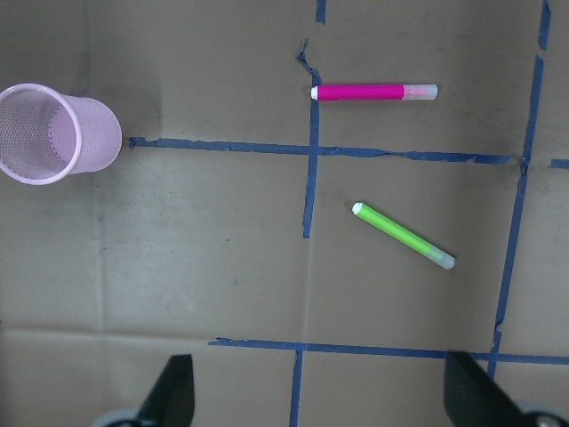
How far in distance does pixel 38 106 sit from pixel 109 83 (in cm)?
7.7

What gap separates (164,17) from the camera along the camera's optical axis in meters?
0.439

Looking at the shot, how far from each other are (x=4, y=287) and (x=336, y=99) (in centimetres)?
45.7

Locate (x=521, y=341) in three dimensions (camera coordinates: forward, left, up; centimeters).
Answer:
(50.0, -28.3, -15.9)

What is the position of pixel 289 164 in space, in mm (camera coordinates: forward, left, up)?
(466, 0, 53)

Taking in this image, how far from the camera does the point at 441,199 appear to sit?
1.542 ft

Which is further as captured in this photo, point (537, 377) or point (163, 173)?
point (537, 377)

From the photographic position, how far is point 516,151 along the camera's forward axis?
0.459 meters

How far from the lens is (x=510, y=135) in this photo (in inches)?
17.93

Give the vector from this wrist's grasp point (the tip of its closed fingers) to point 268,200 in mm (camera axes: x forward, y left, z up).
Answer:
(314, 35, 72)

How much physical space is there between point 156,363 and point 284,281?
7.64 inches

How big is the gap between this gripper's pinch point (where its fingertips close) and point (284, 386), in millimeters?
393

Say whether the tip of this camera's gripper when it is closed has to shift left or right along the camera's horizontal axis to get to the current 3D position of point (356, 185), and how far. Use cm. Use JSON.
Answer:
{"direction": "right", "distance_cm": 6.6}

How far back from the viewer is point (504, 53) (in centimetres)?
44.0

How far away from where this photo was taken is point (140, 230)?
48.3cm

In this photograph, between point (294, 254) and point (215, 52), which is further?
point (294, 254)

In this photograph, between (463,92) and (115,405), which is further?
(115,405)

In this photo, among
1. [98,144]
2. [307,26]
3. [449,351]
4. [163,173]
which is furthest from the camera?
[449,351]

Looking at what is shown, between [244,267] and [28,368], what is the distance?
0.310 metres

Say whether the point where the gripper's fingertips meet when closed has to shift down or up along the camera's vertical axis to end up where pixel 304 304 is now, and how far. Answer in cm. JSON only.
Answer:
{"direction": "down", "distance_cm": 5.3}

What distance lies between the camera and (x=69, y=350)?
51.3 centimetres

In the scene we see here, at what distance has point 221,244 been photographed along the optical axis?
0.484 metres

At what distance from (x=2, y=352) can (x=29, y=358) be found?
0.117 ft

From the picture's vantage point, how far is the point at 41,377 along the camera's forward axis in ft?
1.710

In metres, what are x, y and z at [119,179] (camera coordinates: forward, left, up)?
(0.472, 0.195, 0.036)

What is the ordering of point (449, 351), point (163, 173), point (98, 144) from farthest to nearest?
point (449, 351)
point (163, 173)
point (98, 144)

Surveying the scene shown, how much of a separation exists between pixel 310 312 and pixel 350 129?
0.728 ft
